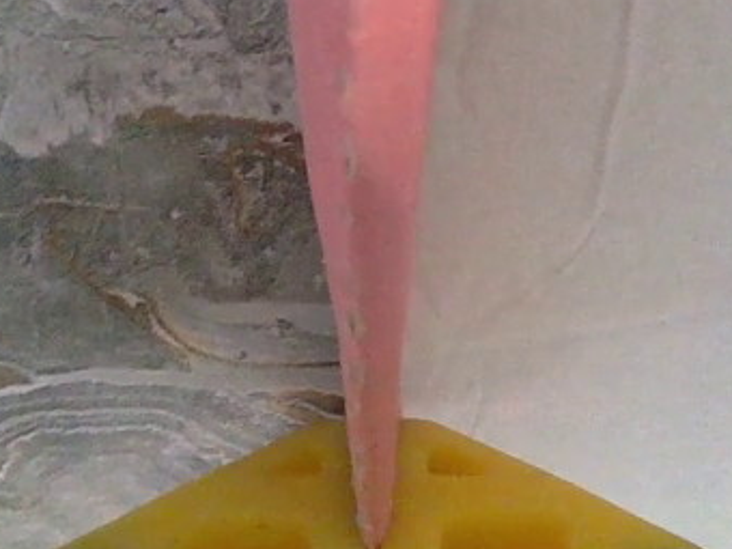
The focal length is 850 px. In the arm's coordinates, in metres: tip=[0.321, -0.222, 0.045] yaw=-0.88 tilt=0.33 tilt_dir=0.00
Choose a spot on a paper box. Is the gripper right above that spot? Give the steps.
Paper box: pixel (664, 41)
Where the gripper would land: (326, 363)
Error right in the image ≈ 0.043 m
Error up in the image ≈ 0.045 m
Image right, in the arm's axes = (cos(yaw), sin(yaw)) = (cos(-0.88), sin(-0.88)) = (0.637, -0.771)
Image up, in the arm's axes = (-sin(yaw), cos(yaw)) = (0.771, 0.637)
Move = error right * image right + error up * image up = 0.043 * (0.637, -0.771) + 0.045 * (0.771, 0.637) = (0.062, -0.004) m
Goal = tip + move = (0.321, -0.222) + (0.062, -0.004) = (0.383, -0.226) m
Distance to move = sqrt(0.062^2 + (-0.004)^2) = 0.062 m
Lined up (within 0.02 m)? 0.062 >= 0.02, so no
